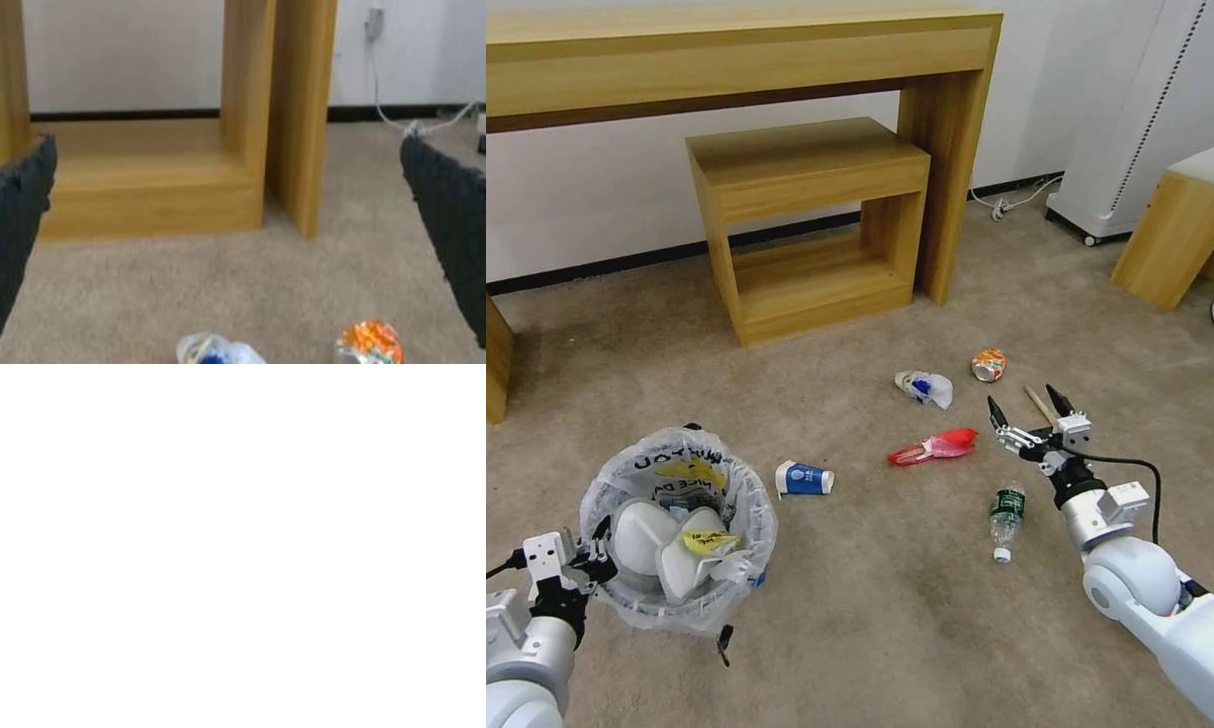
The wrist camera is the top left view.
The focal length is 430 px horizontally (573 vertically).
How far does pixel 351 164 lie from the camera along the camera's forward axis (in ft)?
4.188

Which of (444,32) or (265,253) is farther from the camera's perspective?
(444,32)

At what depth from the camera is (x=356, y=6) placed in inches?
58.51

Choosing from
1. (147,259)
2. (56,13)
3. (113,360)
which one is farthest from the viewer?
(56,13)

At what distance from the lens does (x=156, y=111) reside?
1.412 m

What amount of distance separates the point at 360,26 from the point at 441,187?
1.502 meters

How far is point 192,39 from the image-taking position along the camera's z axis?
1.382 metres

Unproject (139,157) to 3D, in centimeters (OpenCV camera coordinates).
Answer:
(-24.0, -4.2, 95.9)

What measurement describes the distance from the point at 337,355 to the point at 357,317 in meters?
0.139

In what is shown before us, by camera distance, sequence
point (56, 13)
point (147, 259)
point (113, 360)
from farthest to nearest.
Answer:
point (56, 13), point (147, 259), point (113, 360)

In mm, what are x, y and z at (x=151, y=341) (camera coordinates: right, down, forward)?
(-141, 183, 647)

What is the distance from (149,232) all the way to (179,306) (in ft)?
0.644

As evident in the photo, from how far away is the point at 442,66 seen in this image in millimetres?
1644

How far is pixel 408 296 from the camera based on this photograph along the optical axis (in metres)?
0.792

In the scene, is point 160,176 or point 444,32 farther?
point 444,32

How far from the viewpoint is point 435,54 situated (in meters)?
1.621

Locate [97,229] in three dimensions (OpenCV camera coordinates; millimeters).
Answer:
(-298, 72, 845)

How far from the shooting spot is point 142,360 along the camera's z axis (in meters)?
0.617

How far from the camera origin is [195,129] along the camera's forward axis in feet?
3.750

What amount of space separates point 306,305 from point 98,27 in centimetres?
94.1

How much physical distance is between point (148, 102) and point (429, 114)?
1065mm

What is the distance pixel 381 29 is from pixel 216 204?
94.3 cm

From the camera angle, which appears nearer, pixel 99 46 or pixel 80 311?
pixel 80 311
